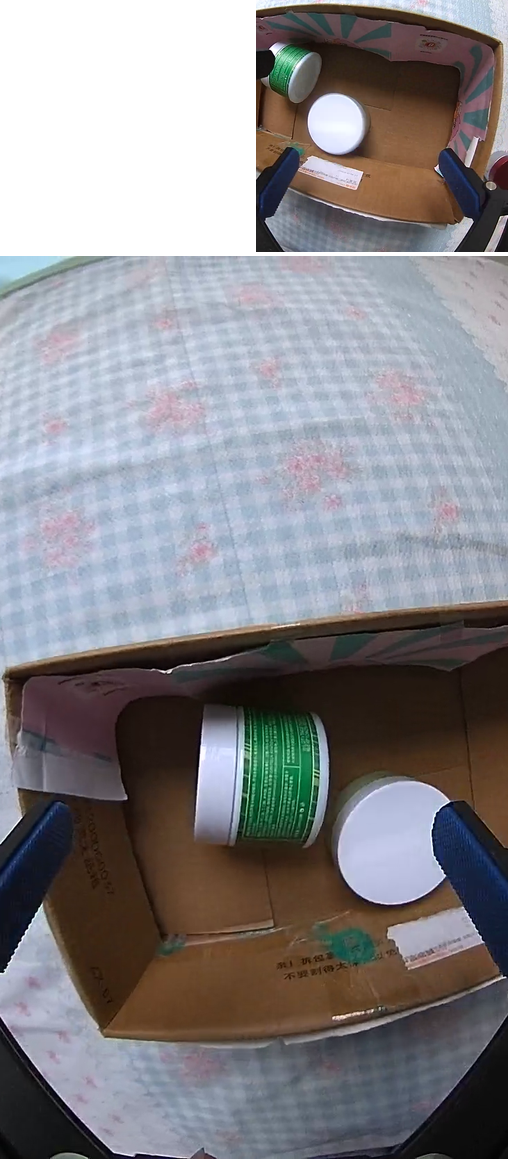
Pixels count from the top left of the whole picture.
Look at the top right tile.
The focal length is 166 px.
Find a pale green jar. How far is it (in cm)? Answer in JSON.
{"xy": [338, 123], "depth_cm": 18.3}
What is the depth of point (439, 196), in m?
0.140
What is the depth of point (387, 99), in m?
0.212
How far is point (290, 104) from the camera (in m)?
0.235
